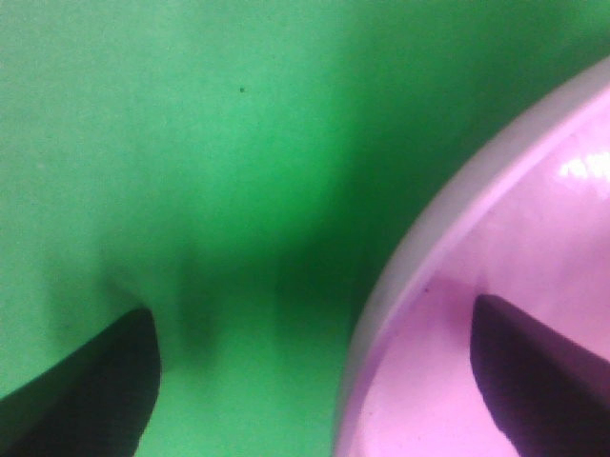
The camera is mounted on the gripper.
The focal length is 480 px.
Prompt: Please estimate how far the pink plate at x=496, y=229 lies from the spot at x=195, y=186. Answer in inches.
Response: 2.8 inches.

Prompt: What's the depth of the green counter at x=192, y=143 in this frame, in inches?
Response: 4.1 inches.

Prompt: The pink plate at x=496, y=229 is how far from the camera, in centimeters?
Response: 11.2 centimeters.

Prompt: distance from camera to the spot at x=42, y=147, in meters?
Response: 0.101 meters.

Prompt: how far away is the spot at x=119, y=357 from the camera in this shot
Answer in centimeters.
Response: 10.7 centimeters.

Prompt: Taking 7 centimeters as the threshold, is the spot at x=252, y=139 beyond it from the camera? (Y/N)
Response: Y.

